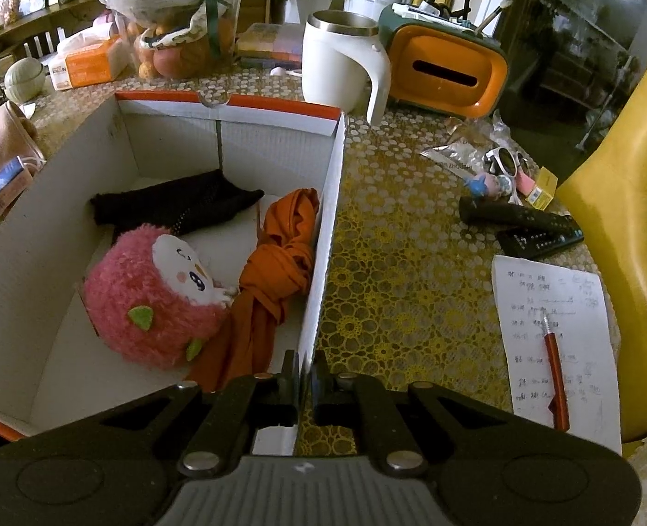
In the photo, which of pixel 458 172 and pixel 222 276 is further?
pixel 458 172

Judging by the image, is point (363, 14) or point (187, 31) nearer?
point (187, 31)

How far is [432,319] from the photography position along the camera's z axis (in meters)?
0.285

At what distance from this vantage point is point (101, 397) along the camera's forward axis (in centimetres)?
19.6

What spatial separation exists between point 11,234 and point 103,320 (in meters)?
0.096

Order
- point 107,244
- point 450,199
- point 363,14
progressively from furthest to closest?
point 363,14
point 450,199
point 107,244

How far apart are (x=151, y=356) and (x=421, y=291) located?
226 millimetres

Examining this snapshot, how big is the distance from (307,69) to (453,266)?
0.304m

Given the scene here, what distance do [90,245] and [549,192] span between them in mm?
523

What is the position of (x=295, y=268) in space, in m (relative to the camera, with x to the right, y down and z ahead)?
(-0.019, 0.004, 0.229)

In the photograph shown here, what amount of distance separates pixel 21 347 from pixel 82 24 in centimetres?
207.3

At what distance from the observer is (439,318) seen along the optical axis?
0.287 m

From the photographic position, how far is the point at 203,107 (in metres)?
0.252

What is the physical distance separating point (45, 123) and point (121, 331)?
0.468m

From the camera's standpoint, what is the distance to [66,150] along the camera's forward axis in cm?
20.1

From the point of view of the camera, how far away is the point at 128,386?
8.07 inches

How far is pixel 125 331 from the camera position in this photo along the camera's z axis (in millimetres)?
164

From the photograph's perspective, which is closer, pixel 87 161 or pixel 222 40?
pixel 87 161

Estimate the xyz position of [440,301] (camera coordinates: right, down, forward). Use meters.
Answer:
(0.105, 0.034, 0.296)

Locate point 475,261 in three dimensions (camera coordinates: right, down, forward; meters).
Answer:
(0.155, -0.002, 0.329)

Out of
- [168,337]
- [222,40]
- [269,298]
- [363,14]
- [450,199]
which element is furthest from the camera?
[363,14]

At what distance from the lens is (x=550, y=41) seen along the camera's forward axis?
1.556 m

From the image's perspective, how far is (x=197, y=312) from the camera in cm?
18.9
